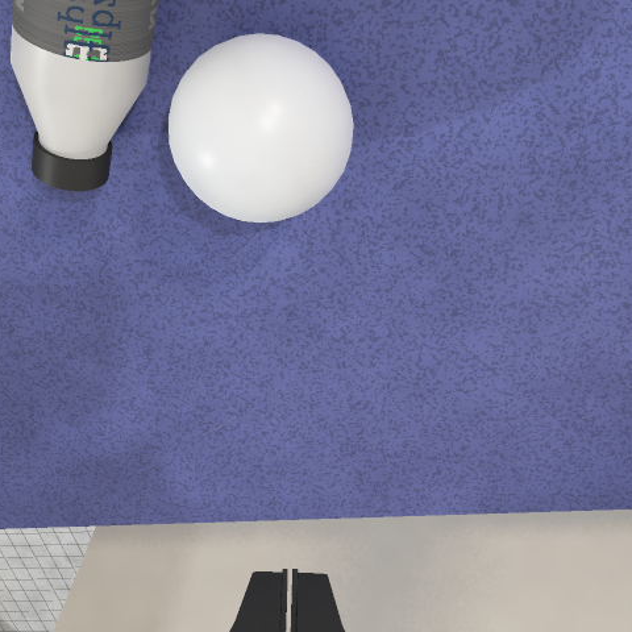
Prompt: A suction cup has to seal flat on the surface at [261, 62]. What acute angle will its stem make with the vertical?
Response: 65°

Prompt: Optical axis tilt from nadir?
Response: 37°

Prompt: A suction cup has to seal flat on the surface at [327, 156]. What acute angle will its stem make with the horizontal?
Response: 38°

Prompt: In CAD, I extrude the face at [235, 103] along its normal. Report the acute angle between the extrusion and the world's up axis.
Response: 37°

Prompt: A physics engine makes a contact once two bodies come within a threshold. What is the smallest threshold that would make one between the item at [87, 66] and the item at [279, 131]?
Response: 1.3 cm

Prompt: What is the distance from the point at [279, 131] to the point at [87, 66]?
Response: 7.1 cm

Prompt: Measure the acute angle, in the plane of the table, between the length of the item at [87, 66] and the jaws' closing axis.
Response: 78°

